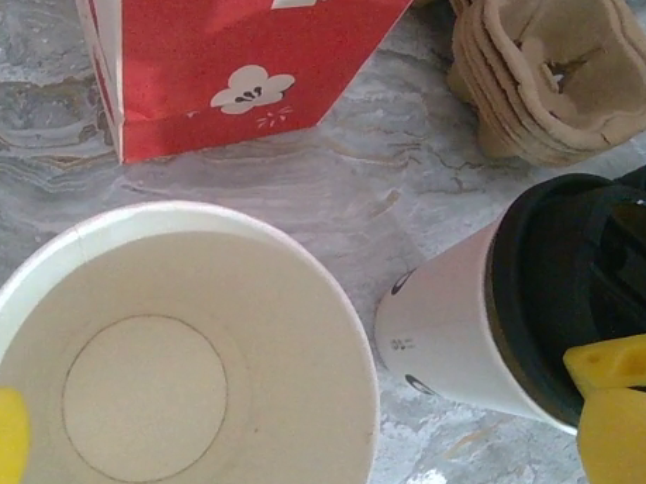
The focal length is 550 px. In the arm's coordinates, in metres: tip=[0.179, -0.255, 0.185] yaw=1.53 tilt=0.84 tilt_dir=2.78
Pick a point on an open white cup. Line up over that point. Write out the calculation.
Open white cup: at (148, 394)
Where the gripper would land: (189, 412)
Offset right in the picture ≈ -0.016 m
Offset up in the picture ≈ 0.006 m
Picture right, in the arm's axes = (cos(yaw), sin(yaw)) = (cos(1.53), sin(1.53)) = (0.041, 0.999)
Picture up, in the arm's axes = (-sin(yaw), cos(yaw)) = (-0.999, 0.041)
Move = offset right × picture right + offset up × picture up = -0.016 × (0.041, 0.999) + 0.006 × (-0.999, 0.041) = (-0.007, -0.016) m
Target = tip + move = (0.179, -0.255) + (-0.007, -0.016) = (0.172, -0.271) m
Length of the move = √((-0.007)² + (-0.016)²) = 0.017 m
Lined up already (within 0.02 m)? 0.017 < 0.02, so yes
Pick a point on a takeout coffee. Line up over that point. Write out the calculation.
Takeout coffee: at (444, 324)
Where the gripper would land: (189, 412)
Offset right in the picture ≈ 0.088 m
Offset up in the picture ≈ 0.033 m
Picture right, in the arm's axes = (cos(yaw), sin(yaw)) = (cos(1.53), sin(1.53)) = (0.041, 0.999)
Picture up, in the arm's axes = (-sin(yaw), cos(yaw)) = (-0.999, 0.041)
Move = offset right × picture right + offset up × picture up = 0.088 × (0.041, 0.999) + 0.033 × (-0.999, 0.041) = (-0.029, 0.089) m
Target = tip + move = (0.179, -0.255) + (-0.029, 0.089) = (0.150, -0.166) m
Length of the move = √((-0.029)² + 0.089²) = 0.094 m
Lined up already (within 0.02 m)? 0.094 ≥ 0.02, so no
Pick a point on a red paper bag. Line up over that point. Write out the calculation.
Red paper bag: at (247, 0)
Where the gripper would land: (189, 412)
Offset right in the picture ≈ -0.003 m
Offset up in the picture ≈ 0.124 m
Picture right, in the arm's axes = (cos(yaw), sin(yaw)) = (cos(1.53), sin(1.53)) = (0.041, 0.999)
Picture up, in the arm's axes = (-sin(yaw), cos(yaw)) = (-0.999, 0.041)
Move = offset right × picture right + offset up × picture up = -0.003 × (0.041, 0.999) + 0.124 × (-0.999, 0.041) = (-0.124, 0.002) m
Target = tip + move = (0.179, -0.255) + (-0.124, 0.002) = (0.055, -0.253) m
Length of the move = √((-0.124)² + 0.002²) = 0.124 m
Lined up already (within 0.02 m)? 0.124 ≥ 0.02, so no
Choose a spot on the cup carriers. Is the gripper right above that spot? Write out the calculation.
Cup carriers: at (556, 71)
Where the gripper would land: (189, 412)
Offset right in the picture ≈ 0.211 m
Offset up in the picture ≈ 0.199 m
Picture right, in the arm's axes = (cos(yaw), sin(yaw)) = (cos(1.53), sin(1.53)) = (0.041, 0.999)
Picture up, in the arm's axes = (-sin(yaw), cos(yaw)) = (-0.999, 0.041)
Move = offset right × picture right + offset up × picture up = 0.211 × (0.041, 0.999) + 0.199 × (-0.999, 0.041) = (-0.190, 0.219) m
Target = tip + move = (0.179, -0.255) + (-0.190, 0.219) = (-0.011, -0.036) m
Length of the move = √((-0.190)² + 0.219²) = 0.290 m
Lined up (within 0.02 m)? 0.290 ≥ 0.02, so no
